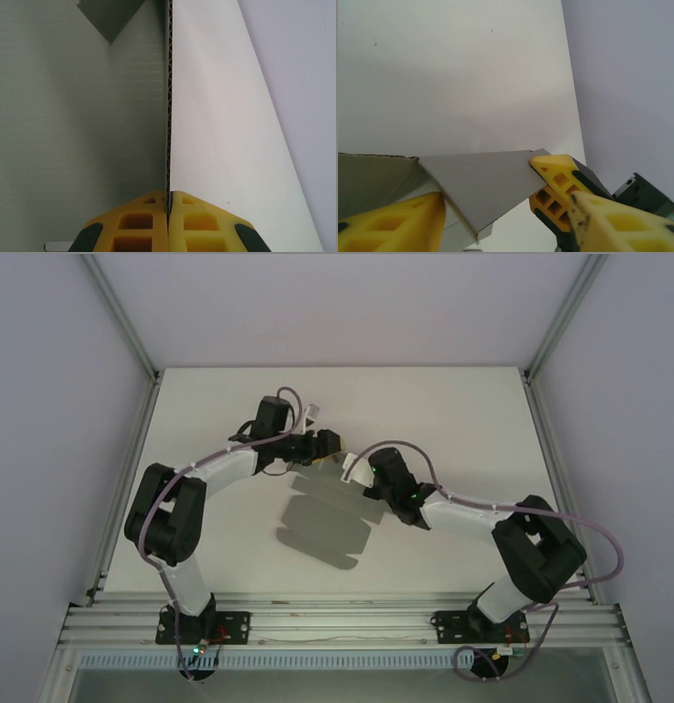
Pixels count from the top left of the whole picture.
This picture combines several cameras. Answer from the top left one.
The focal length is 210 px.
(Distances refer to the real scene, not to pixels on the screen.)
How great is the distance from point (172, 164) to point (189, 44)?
0.166 m

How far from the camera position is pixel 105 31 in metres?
0.139

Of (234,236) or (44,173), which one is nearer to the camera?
(234,236)

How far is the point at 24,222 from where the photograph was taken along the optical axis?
132 mm

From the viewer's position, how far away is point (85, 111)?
0.146 m

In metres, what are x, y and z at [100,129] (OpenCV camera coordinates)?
(-0.048, 0.003, 0.142)

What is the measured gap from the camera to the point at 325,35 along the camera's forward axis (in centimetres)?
35.7

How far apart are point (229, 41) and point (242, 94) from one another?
0.316 ft

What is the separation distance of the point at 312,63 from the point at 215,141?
271 millimetres

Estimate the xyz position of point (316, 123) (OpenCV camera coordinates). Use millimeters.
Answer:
(308, -5, 424)

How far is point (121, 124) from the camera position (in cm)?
13.8

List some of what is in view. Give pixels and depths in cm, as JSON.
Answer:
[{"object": "paper box", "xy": [100, 136], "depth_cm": 14.1}]

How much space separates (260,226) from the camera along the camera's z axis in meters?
0.333

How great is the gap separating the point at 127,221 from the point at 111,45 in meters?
0.119

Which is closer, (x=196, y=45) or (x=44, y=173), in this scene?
(x=44, y=173)

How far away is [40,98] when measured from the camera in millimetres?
149

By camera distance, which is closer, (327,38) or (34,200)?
(34,200)

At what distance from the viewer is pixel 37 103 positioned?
147 mm
